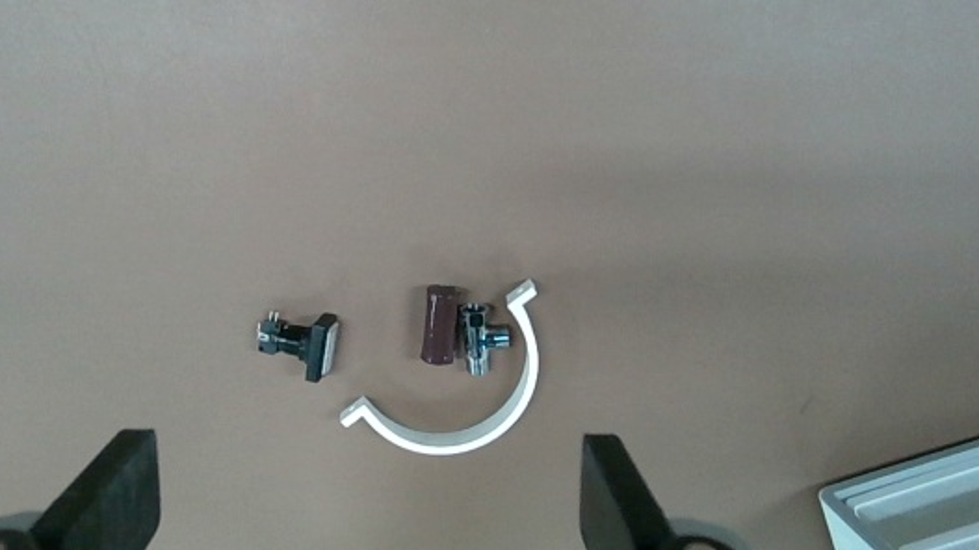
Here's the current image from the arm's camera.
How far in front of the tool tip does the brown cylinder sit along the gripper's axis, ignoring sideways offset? Depth-wise, along the approach, the brown cylinder lies in front of the fingers by 417 mm.
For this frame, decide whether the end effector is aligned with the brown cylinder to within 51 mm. No
